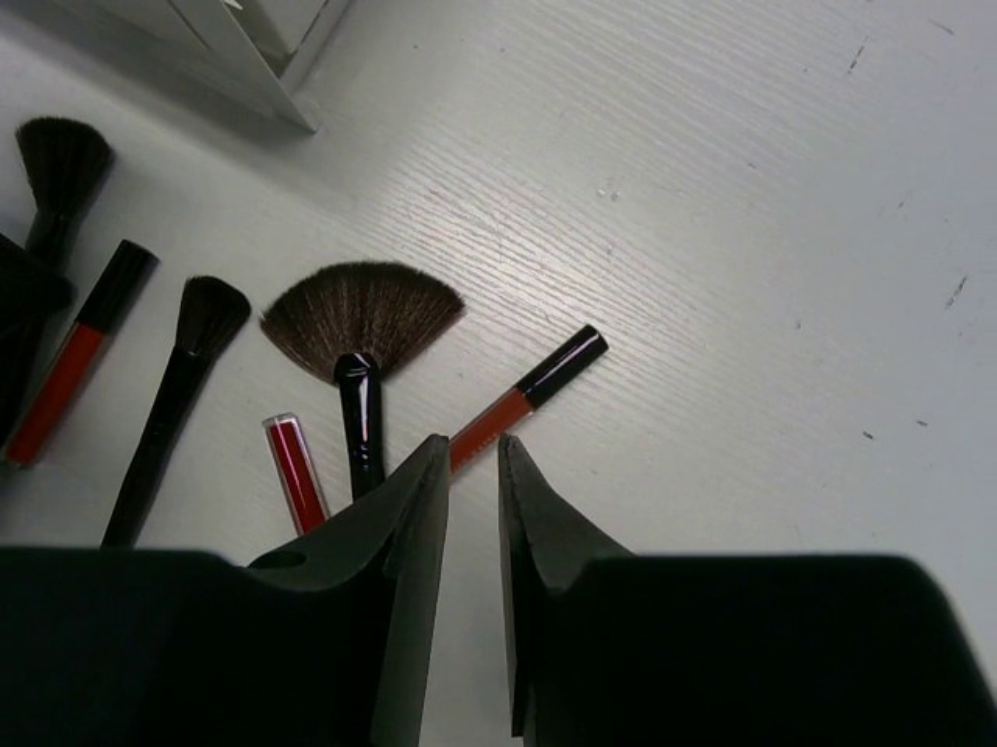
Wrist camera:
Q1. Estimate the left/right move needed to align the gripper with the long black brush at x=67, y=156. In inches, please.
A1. Left 6.9 inches

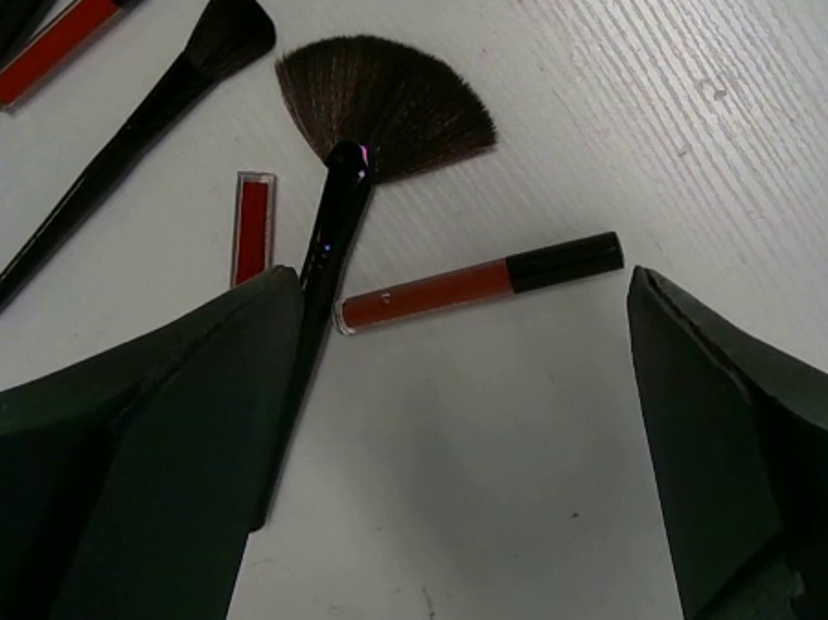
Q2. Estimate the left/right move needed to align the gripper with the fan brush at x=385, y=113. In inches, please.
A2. Left 1.3 inches

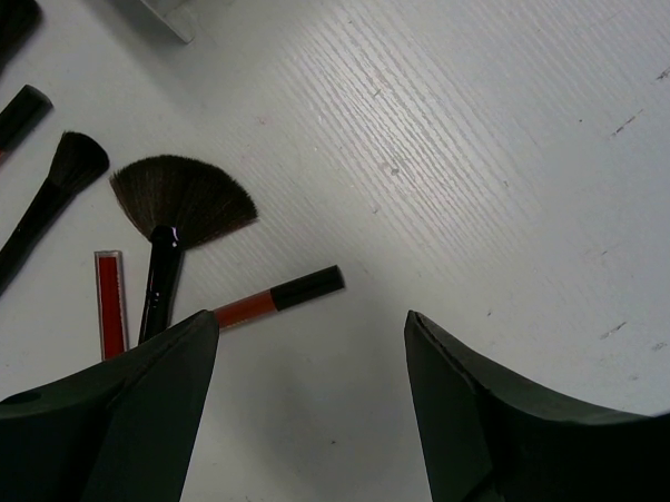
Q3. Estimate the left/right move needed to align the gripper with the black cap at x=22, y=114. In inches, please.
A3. Left 6.4 inches

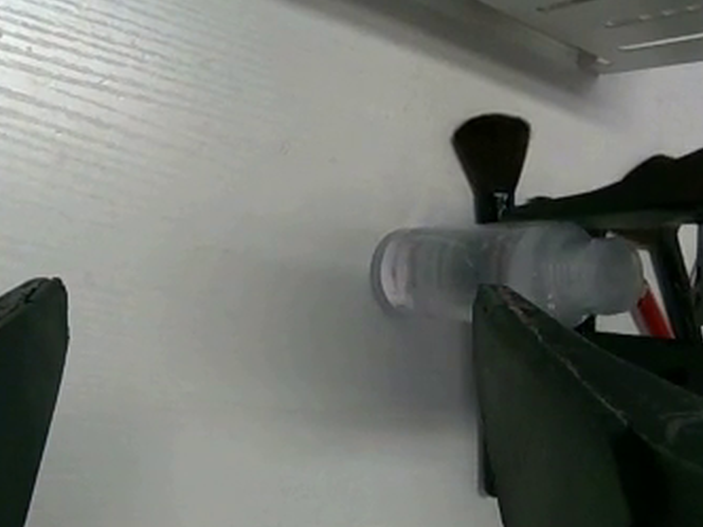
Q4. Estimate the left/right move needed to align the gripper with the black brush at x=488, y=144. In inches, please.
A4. Right 3.8 inches

